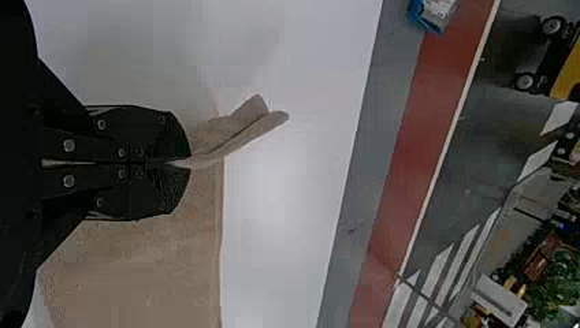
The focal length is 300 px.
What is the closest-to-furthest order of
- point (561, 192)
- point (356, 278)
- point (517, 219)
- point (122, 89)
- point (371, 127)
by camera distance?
point (122, 89) < point (371, 127) < point (356, 278) < point (517, 219) < point (561, 192)

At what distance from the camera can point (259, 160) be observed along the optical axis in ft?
1.137

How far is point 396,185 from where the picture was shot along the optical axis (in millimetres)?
2527

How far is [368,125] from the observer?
192.0 cm

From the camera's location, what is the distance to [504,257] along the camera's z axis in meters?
7.674

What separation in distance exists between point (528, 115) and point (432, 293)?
9.987 feet

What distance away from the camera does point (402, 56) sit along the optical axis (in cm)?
182.2

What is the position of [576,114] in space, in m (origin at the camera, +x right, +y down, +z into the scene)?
(6.162, -1.050, 6.319)

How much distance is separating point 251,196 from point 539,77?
387.3 cm

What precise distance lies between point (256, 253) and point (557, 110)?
6.579 meters

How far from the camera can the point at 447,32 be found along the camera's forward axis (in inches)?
79.45

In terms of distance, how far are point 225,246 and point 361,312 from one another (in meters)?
3.391

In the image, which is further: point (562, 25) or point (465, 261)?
point (465, 261)

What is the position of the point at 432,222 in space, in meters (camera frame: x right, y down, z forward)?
(1.648, 0.686, 3.403)

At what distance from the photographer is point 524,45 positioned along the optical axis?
9.792 ft

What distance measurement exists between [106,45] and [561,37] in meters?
4.113

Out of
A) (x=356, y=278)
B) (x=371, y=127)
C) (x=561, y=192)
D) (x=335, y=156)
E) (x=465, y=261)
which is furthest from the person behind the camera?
(x=561, y=192)

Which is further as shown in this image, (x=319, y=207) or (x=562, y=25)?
(x=562, y=25)

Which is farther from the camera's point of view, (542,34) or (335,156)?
(542,34)

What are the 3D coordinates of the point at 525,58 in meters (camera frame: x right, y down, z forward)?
(2.528, -1.125, 3.142)

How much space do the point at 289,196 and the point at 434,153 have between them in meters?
2.671

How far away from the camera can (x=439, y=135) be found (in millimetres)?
2641

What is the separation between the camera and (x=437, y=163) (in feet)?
9.216
